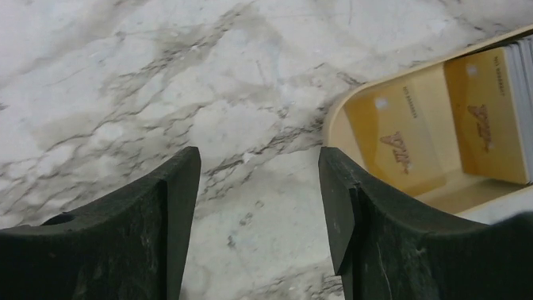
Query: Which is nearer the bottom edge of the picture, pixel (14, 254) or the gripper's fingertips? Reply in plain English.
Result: Pixel (14, 254) is nearer the bottom of the picture than the gripper's fingertips.
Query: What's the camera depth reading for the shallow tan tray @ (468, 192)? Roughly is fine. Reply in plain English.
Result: About 24 centimeters from the camera.
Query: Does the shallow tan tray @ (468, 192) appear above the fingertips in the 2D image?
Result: No.
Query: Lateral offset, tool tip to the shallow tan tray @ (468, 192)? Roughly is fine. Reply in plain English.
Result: Close to 14 centimeters right.
